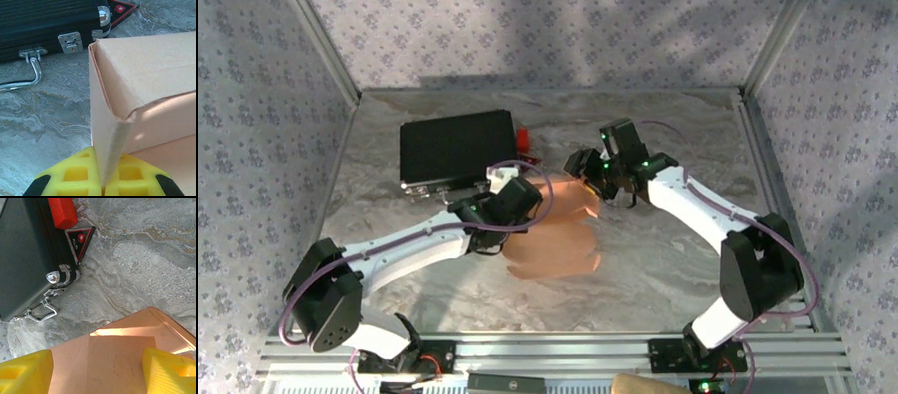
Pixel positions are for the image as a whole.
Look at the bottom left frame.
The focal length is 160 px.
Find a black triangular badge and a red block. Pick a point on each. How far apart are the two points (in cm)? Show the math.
Black triangular badge: at (80, 241), depth ≈ 26.8 cm
Red block: at (62, 212), depth ≈ 25.6 cm
Offset across the image ≈ 5.1 cm
Depth offset = 26.8 - 25.6 = 1.2 cm
Total distance = √(offset across the image² + depth offset²) = √(5.1² + 1.2²) = 5.2 cm
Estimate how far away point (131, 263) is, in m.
0.221
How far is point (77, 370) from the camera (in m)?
0.100
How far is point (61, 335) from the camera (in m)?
0.365
